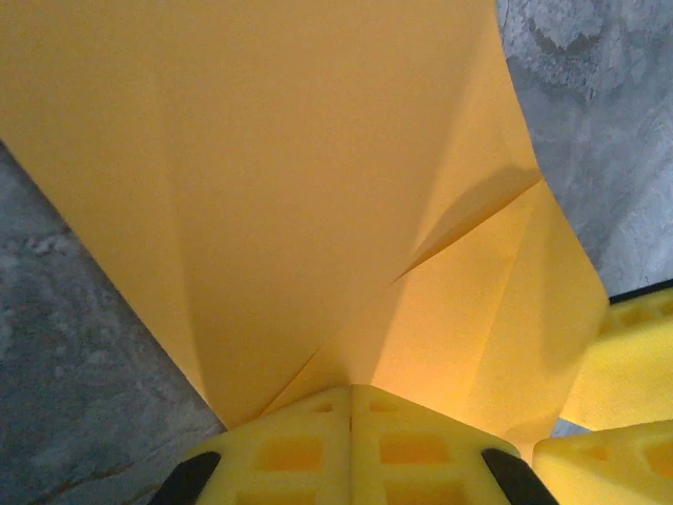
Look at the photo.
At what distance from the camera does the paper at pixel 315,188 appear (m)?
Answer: 0.08 m
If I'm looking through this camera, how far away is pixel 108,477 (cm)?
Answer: 6 cm
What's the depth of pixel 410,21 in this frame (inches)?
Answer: 3 in
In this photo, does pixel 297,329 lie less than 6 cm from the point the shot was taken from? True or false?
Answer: false
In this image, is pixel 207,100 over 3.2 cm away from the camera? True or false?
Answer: true
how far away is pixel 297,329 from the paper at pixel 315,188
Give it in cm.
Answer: 3 cm
